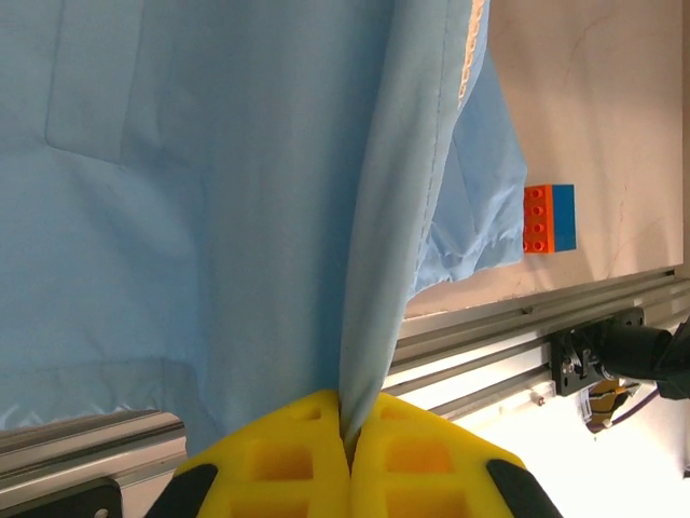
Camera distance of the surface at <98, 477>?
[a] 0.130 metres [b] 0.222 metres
b
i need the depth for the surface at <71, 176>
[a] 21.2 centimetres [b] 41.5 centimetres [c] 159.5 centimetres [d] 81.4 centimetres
a
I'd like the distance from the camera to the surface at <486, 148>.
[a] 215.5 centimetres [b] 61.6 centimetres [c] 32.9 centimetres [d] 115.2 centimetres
c
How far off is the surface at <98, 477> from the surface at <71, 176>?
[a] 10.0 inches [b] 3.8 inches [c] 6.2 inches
c
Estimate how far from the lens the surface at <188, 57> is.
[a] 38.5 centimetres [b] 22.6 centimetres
b
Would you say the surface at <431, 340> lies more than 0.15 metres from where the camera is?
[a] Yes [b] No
a
